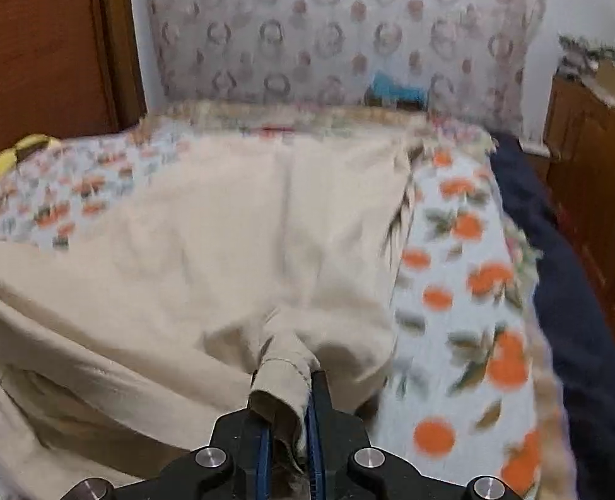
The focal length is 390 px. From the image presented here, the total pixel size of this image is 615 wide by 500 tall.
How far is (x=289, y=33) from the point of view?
1845mm

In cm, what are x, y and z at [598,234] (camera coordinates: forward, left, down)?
(120.8, -112.1, -8.5)

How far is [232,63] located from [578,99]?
1775mm

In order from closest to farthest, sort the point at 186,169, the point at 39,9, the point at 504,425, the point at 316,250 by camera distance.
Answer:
the point at 504,425, the point at 316,250, the point at 186,169, the point at 39,9

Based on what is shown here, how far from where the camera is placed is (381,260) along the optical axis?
0.799 feet

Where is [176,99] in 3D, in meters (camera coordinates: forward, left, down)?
(2.182, 0.785, -0.932)

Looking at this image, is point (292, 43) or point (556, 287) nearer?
point (556, 287)

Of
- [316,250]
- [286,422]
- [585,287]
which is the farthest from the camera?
[585,287]

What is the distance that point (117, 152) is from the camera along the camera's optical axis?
0.430 meters

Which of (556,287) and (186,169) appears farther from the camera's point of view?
(556,287)

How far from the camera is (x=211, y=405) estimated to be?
0.135 metres

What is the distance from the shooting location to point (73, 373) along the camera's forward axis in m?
0.133

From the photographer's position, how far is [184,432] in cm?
12.4

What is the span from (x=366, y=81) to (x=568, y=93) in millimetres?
1041

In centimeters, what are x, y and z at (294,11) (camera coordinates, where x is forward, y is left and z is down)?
(176.8, 5.3, -124.4)

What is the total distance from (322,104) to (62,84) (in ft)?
4.471

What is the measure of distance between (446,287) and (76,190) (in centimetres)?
36.4

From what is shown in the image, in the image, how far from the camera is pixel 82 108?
1161mm

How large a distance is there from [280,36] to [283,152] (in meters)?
1.832

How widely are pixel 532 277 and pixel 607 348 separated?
0.202m

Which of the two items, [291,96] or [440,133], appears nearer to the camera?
[440,133]

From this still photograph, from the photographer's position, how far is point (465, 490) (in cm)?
6.5

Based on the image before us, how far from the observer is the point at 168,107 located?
1465 millimetres
